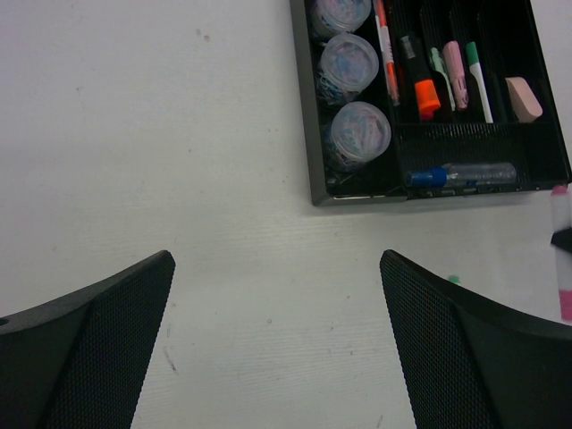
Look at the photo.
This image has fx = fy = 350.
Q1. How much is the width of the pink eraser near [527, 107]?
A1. 26 millimeters

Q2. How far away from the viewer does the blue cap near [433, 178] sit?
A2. 377 millimeters

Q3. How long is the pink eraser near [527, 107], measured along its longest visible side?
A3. 58 millimeters

